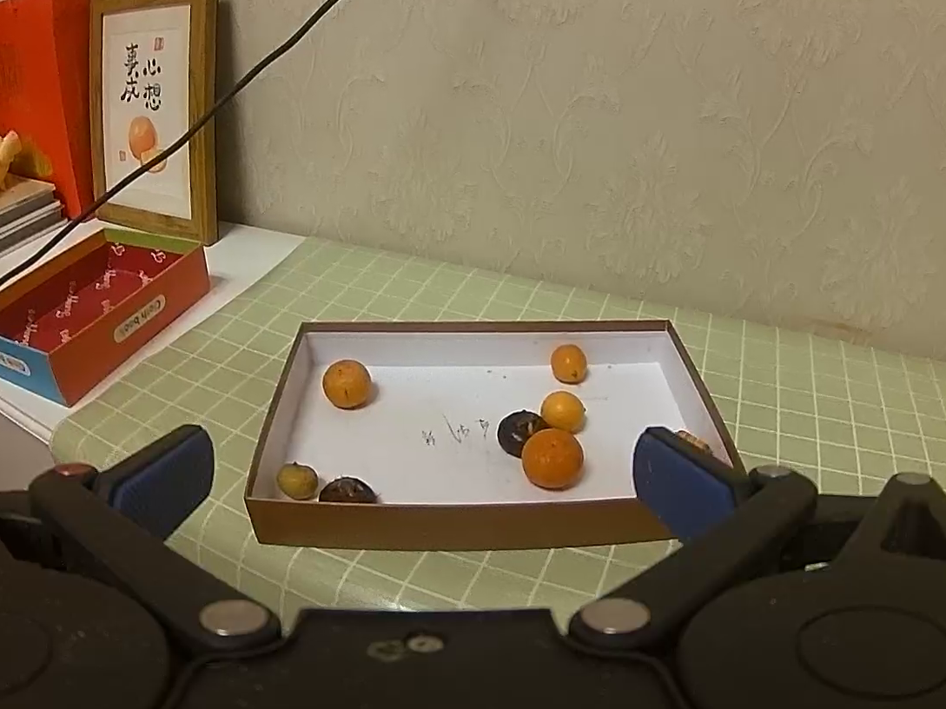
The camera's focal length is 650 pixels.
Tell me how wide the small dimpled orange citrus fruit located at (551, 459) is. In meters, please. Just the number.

0.04

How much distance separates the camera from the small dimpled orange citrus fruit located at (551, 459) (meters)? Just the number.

0.42

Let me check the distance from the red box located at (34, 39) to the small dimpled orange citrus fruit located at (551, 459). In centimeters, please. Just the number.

90

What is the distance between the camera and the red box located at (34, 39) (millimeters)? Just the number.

789

